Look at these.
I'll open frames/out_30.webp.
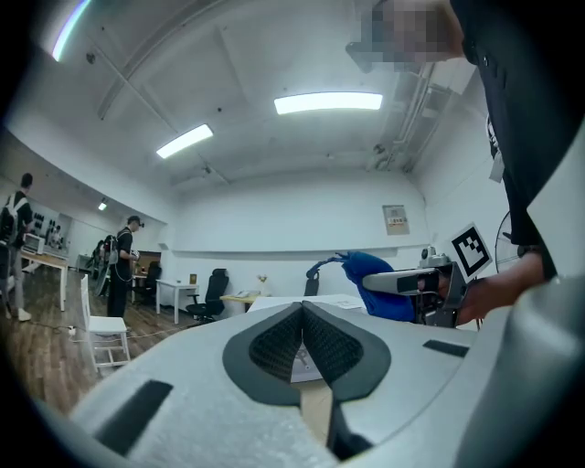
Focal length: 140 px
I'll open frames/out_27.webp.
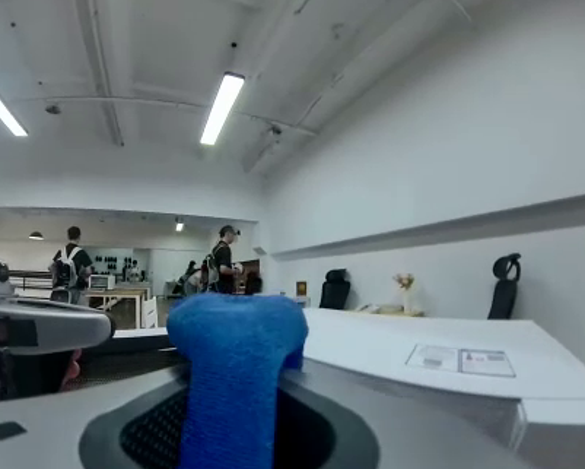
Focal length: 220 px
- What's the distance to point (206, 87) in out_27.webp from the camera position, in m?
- Approximately 2.41 metres
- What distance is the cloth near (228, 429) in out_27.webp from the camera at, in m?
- Approximately 0.06 metres
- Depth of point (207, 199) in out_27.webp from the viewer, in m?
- Approximately 3.62 metres
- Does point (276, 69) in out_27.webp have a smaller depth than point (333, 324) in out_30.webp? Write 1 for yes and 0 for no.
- 0
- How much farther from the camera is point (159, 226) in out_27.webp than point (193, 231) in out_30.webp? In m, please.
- 1.41 metres
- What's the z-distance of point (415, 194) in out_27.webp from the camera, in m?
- Approximately 1.89 metres
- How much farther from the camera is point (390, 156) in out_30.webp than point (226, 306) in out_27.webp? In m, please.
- 1.91 metres
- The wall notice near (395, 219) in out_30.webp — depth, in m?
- Approximately 2.05 metres
